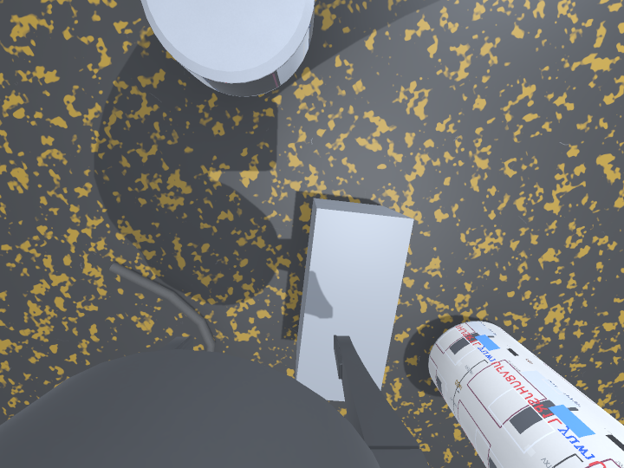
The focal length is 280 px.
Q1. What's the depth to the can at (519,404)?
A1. 14.0 cm

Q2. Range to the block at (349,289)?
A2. 14.4 cm

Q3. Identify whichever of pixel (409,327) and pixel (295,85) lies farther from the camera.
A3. pixel (409,327)

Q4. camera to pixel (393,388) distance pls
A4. 22.3 cm

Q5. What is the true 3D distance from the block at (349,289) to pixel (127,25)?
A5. 19.9 cm

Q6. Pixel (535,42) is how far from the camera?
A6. 17.2 cm

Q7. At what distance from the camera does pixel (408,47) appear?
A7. 17.1 cm

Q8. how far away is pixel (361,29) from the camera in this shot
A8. 16.8 cm

